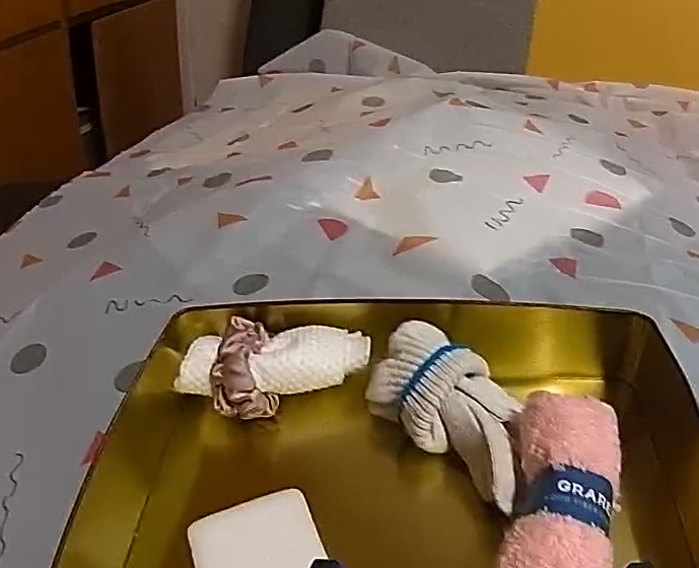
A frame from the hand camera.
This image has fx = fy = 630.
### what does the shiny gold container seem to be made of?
metal, probably tin

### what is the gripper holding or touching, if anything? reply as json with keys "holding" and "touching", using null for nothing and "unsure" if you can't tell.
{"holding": null, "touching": "unsure"}

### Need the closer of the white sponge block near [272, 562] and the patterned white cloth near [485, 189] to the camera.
white sponge block

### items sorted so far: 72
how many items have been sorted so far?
72 items

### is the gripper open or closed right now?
it looks open, with the two dark tips at the bottom edge well apart.

